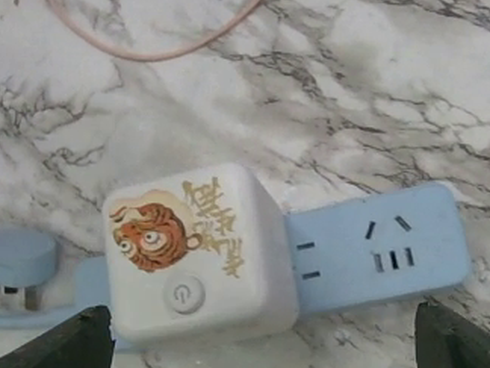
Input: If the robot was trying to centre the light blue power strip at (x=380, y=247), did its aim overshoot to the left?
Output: Yes.
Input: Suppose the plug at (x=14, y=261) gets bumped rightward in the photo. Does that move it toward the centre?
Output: Yes.
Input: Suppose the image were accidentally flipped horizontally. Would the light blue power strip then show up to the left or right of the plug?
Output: Left.
